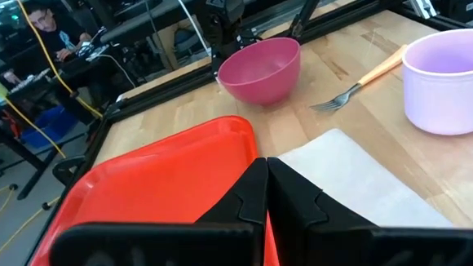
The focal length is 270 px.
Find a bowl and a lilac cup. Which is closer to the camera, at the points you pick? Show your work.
Bowl: pixel (267, 86), depth ≈ 41.9 cm
Lilac cup: pixel (447, 58), depth ≈ 30.3 cm
Comparison: 30.3 < 41.9
Closer to the camera: lilac cup
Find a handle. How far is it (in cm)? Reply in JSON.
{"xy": [392, 61], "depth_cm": 42.5}
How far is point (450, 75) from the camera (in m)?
0.245
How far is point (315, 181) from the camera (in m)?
0.312
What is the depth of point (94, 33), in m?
2.659
